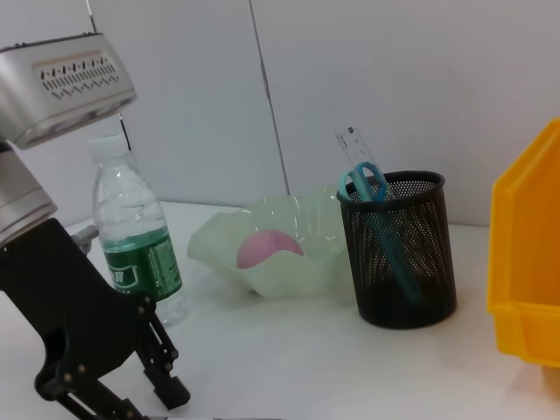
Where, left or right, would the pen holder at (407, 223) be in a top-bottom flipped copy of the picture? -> right
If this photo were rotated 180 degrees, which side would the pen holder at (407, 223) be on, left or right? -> left
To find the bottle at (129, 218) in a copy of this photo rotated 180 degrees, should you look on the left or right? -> right
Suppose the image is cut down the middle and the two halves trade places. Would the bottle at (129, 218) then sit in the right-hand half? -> yes
